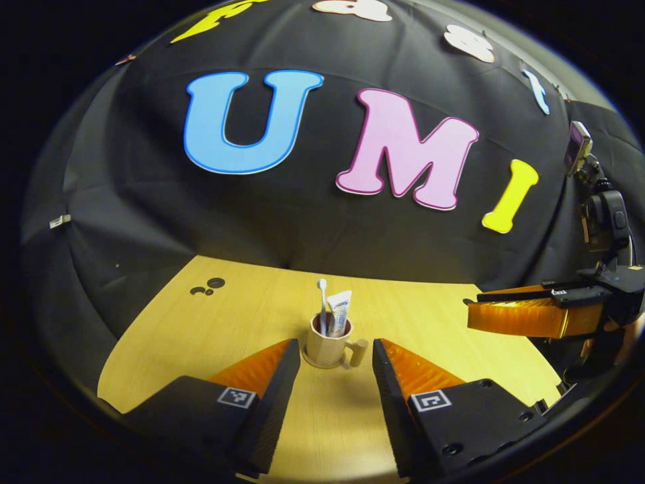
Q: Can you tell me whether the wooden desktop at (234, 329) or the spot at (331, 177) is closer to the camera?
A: wooden desktop at (234, 329)
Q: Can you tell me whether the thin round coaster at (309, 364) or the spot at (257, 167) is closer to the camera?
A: thin round coaster at (309, 364)
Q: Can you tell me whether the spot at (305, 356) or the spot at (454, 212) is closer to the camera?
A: spot at (305, 356)
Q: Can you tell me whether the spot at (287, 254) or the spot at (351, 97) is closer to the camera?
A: spot at (351, 97)
